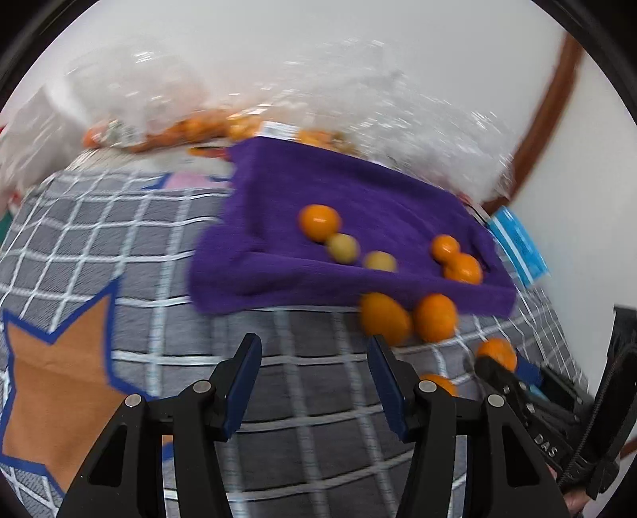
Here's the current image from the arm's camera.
Estimate how far from the lens the spot at pixel (x=233, y=87) is.
(1) 29.4 cm (2) 20.4 cm
(1)
Estimate how far from the lens the spot at pixel (x=219, y=444) is.
(1) 1.9 cm (2) 9.6 cm (3) 3.2 cm (4) 5.6 cm
(2)
Estimate how far from the lens the spot at pixel (x=164, y=174) is.
(1) 192.9 cm (2) 45.0 cm (3) 21.7 cm (4) 93.1 cm
(3)
Estimate how far from the lens the towel at (x=319, y=279) is.
(1) 8.1 cm (2) 29.4 cm (3) 4.3 cm (4) 15.5 cm
(4)
Estimate how far from the lens the spot at pixel (x=325, y=192) is.
(1) 42.8 cm (2) 27.4 cm
(2)
